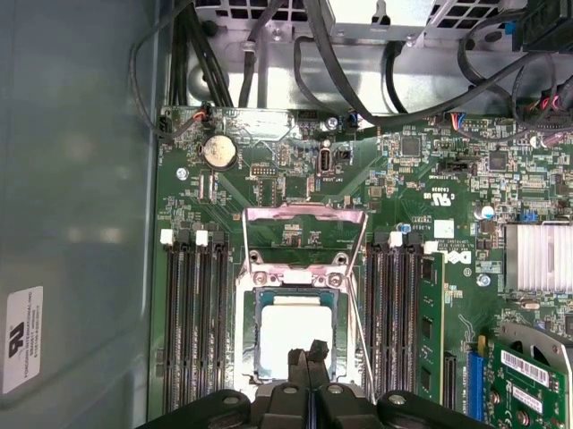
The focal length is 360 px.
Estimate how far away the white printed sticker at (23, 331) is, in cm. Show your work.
Real size: about 3.0 cm
Endpoints: (21, 383), (25, 289)
Size in pixels = sqrt((25 - 21)^2 + (383 - 289)^2) = 94 px
Distance from the camera = focal length * real size / size in pixels = 360 * 3.0 / 94 = 11.5 cm
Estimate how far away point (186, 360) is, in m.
0.220
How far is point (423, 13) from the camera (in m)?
0.151
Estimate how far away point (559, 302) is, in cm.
23.1
